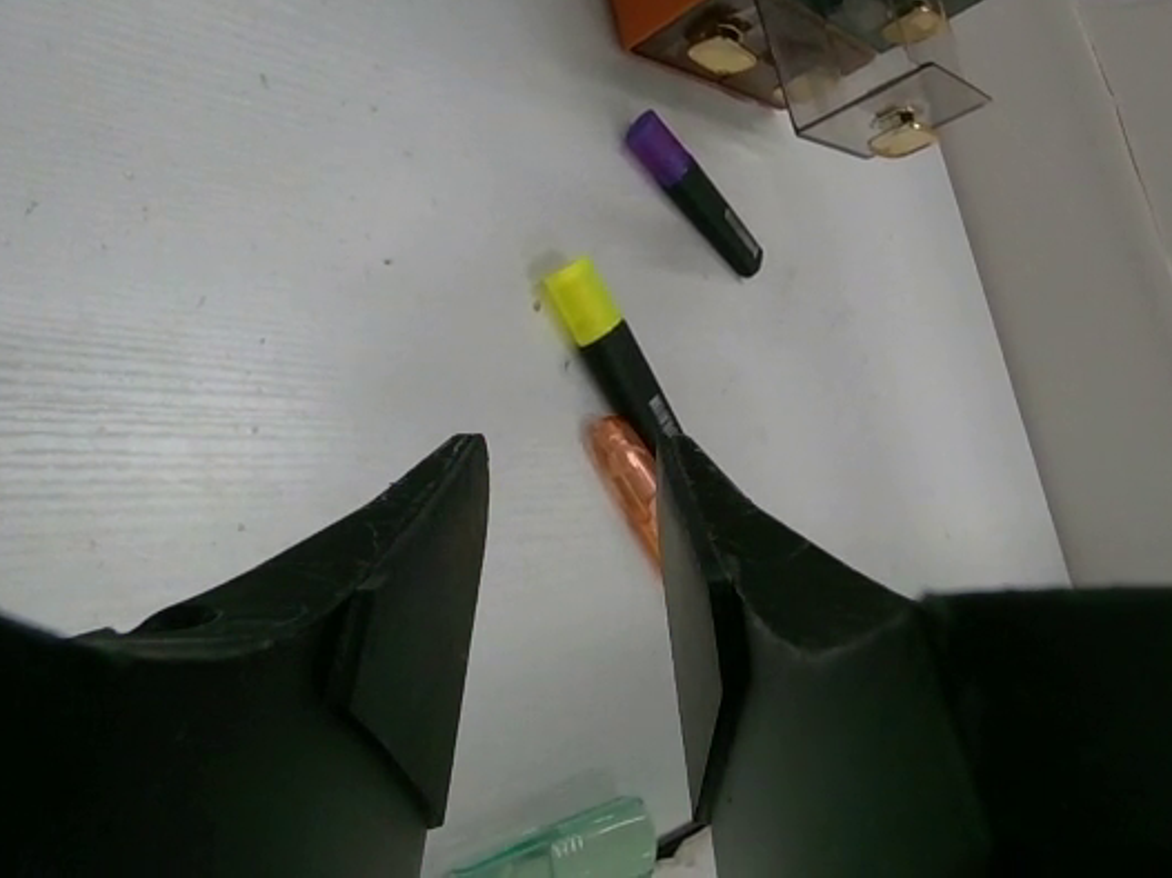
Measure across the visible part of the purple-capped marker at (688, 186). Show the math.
Physical span ≈ 10.4 cm
Endpoints: (633, 121), (757, 267)
Apparent span = √((757 - 633)² + (267 - 121)²) = 192 px
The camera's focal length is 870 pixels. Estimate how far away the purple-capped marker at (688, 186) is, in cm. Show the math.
Depth = focal length · physical span / apparent span = 870 · 10.4 / 192 = 47.1 cm
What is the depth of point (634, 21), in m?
0.451
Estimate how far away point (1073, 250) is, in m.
0.747
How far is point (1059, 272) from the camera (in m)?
0.755
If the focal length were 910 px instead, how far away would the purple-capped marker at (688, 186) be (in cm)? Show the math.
Depth = focal length · physical span / apparent span = 910 · 10.4 / 192 = 49.3 cm
